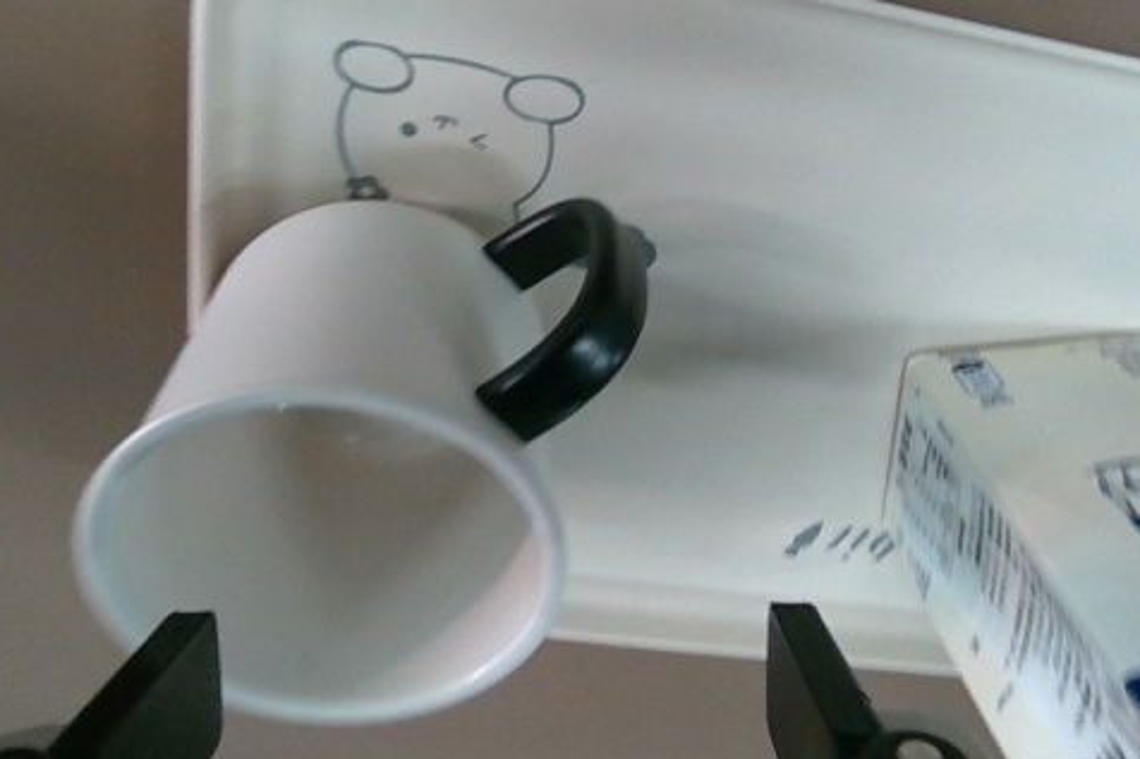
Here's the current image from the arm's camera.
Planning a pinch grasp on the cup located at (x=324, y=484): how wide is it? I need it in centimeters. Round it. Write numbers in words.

eight centimetres

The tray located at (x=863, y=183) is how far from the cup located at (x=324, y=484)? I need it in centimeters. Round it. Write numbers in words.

sixteen centimetres

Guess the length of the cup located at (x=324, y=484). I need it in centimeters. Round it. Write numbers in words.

twelve centimetres

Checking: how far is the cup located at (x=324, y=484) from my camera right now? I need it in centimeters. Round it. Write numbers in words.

twenty-five centimetres

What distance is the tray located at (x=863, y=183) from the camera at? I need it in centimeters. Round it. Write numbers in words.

twenty-four centimetres

